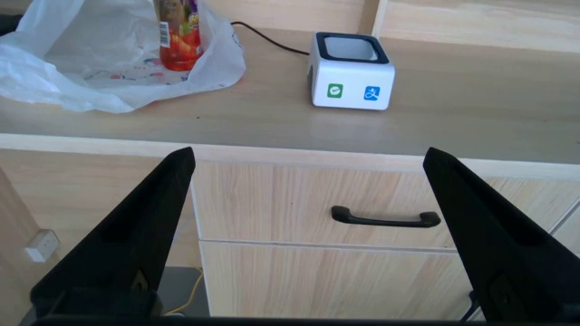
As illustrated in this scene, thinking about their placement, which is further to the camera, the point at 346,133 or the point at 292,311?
the point at 292,311

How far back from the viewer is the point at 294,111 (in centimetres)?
37.2

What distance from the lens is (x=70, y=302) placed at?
0.063 m

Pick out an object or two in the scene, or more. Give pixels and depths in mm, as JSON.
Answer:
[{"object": "scanner", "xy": [352, 71], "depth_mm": 357}]

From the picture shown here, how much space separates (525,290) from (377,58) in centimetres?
35.4

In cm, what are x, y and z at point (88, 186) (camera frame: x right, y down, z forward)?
(-67.2, 5.1, 97.3)

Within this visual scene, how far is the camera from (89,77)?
1.282 ft

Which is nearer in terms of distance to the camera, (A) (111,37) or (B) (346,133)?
(B) (346,133)

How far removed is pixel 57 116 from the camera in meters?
0.322

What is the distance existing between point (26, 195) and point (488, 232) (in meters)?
1.322

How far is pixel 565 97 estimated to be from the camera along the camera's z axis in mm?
493

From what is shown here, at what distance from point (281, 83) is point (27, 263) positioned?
1.196 meters

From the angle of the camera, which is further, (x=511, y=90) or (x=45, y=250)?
(x=45, y=250)

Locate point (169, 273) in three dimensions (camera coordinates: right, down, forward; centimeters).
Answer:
(-49.1, 40.8, 119.2)

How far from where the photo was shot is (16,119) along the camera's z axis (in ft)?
1.024

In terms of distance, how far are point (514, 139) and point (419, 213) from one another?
144 millimetres

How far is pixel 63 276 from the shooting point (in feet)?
0.222

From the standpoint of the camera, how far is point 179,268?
1.211 m
